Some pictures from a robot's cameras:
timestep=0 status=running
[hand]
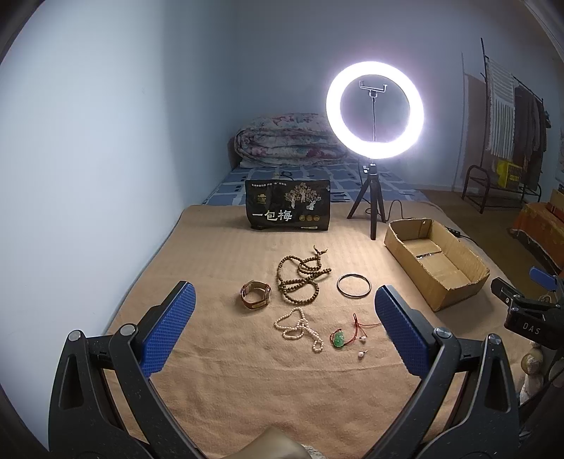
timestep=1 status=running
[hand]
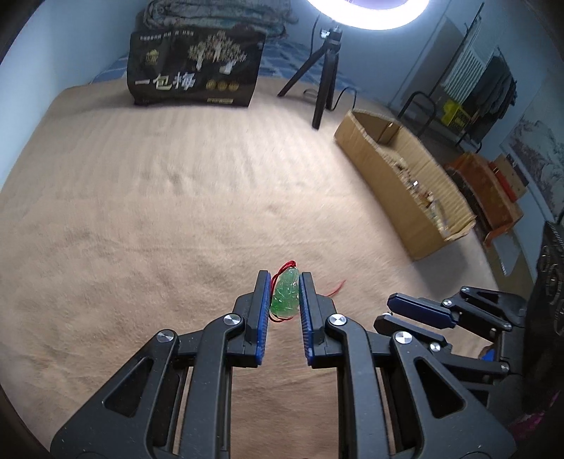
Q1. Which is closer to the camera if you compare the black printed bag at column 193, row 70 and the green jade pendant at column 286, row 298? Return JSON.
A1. {"value": "green jade pendant"}

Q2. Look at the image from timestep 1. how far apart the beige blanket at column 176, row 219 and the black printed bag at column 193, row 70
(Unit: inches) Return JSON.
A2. {"value_in": 10.3}

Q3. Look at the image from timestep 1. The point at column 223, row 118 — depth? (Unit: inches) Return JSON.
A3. {"value_in": 12.2}

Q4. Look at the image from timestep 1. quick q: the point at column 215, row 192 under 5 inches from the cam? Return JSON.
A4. {"value": false}

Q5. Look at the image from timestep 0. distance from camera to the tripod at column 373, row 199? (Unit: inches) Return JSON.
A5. {"value_in": 22.0}

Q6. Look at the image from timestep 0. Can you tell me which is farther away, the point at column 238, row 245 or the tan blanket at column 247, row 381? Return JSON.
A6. {"value": "point at column 238, row 245"}

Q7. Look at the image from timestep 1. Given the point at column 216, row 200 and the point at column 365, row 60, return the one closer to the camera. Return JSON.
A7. {"value": "point at column 216, row 200"}

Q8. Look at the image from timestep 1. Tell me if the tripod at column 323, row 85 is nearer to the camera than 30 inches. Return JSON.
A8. {"value": true}

